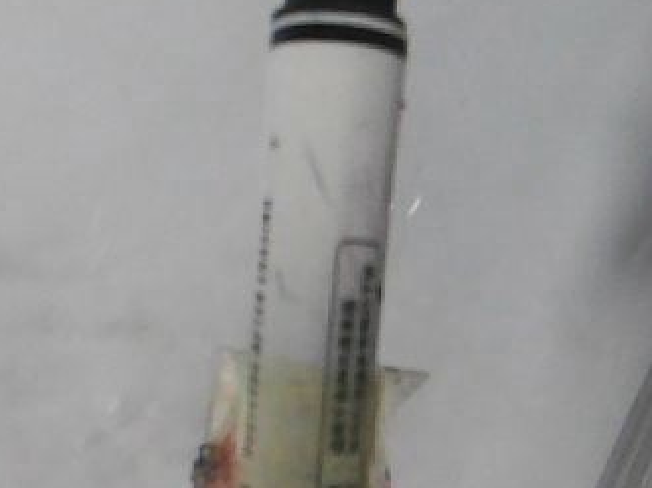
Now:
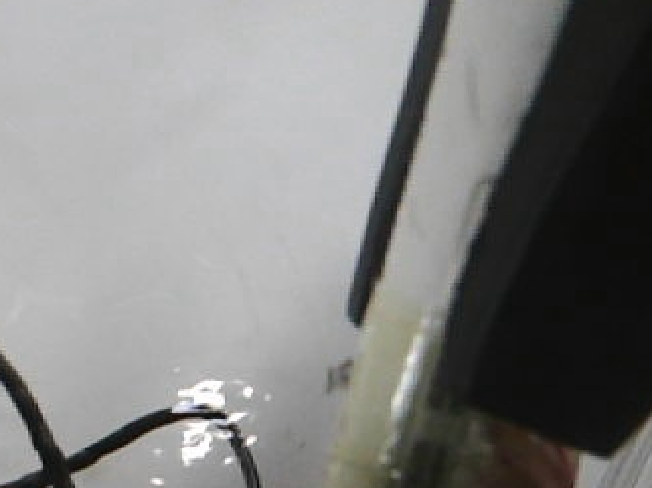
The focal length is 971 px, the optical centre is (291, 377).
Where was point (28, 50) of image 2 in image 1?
out of view
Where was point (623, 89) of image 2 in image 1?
moved
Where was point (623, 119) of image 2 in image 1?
moved
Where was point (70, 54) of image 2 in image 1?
out of view
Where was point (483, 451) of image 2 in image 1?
moved
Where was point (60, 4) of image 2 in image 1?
out of view
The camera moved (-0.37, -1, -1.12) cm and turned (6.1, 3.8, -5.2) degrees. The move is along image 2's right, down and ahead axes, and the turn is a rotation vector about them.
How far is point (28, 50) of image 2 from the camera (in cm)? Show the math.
In image 1: out of view, so can't triangulate
Estimated depth ≈ 22.1 cm
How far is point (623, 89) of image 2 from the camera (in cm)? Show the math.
In image 1: it moved, so can't triangulate
Estimated depth ≈ 7.9 cm
